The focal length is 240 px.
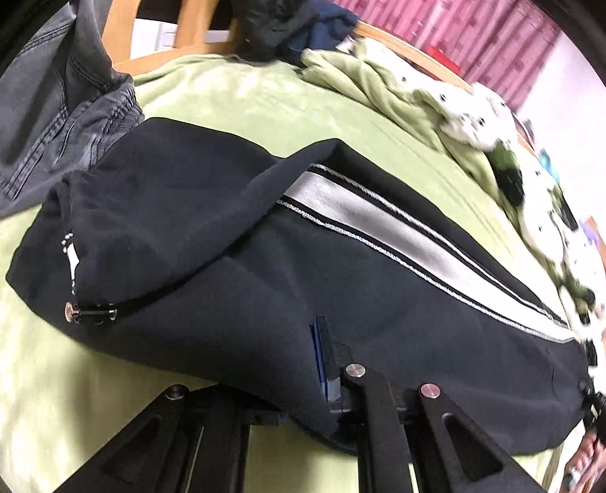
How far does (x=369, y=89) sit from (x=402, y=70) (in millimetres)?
142

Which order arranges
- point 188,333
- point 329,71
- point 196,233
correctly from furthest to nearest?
point 329,71
point 196,233
point 188,333

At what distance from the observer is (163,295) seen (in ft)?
0.33

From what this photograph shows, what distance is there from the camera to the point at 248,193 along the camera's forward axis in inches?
5.63

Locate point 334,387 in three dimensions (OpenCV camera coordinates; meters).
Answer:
(0.010, 0.045, 0.069)

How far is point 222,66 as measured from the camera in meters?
0.45

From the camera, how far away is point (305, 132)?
1.089ft

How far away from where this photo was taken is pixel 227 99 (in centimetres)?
32.8

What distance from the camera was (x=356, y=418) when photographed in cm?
6.0

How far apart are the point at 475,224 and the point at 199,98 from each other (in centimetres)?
52.7

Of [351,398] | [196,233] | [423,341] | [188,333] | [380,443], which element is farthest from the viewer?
[423,341]

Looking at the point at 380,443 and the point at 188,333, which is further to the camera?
the point at 188,333

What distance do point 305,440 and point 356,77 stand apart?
0.72 meters

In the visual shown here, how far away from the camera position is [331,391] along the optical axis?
0.07 m

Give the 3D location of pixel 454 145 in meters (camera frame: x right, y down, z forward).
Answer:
(0.419, -0.288, 0.545)

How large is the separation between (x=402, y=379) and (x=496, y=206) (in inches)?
26.89

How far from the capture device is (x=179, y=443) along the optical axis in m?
0.04

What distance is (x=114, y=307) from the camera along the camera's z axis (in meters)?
0.09

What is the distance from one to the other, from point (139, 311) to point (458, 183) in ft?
1.98

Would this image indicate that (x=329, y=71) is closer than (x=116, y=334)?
No

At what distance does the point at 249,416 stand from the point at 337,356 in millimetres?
40

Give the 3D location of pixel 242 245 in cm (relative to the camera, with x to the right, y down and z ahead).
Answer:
(-3.4, -0.1, 13.5)
